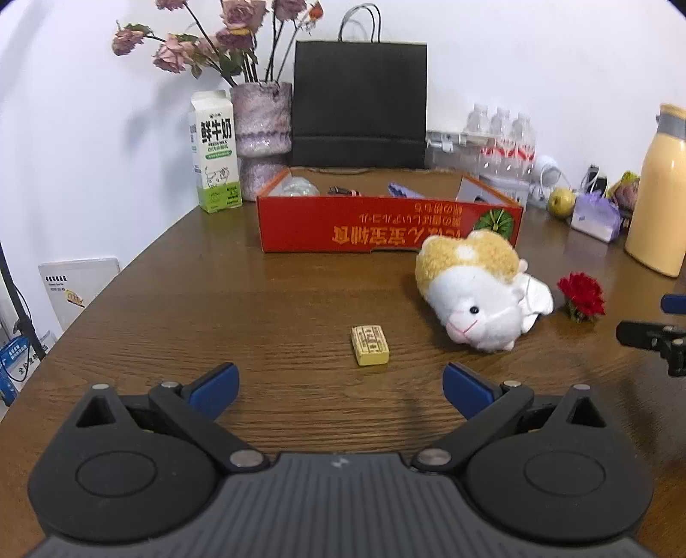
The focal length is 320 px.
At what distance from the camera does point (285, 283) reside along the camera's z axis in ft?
1.05

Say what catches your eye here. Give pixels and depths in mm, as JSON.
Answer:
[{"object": "folded white cloth", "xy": [534, 296], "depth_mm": 264}, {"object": "brown wooden counter", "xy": [266, 301], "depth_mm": 291}]

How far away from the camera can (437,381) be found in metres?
0.20

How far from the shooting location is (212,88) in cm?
58.2

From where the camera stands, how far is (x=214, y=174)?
0.53 meters

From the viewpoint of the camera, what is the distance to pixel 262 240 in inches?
14.71

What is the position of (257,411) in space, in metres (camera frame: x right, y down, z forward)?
(-0.051, 0.076, 0.180)

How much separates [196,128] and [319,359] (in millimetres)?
478

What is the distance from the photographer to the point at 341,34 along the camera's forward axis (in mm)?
530

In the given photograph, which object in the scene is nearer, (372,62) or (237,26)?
(237,26)

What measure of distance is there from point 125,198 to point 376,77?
683 mm

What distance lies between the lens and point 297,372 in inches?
8.29

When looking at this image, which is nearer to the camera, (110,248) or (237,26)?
(237,26)

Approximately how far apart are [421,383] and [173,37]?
1.934 feet

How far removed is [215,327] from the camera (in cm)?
25.4

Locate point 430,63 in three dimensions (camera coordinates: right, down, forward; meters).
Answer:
(0.201, -0.502, 0.574)

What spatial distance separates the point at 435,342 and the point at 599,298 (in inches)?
7.28

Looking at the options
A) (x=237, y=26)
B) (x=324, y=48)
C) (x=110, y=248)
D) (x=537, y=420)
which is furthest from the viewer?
(x=110, y=248)
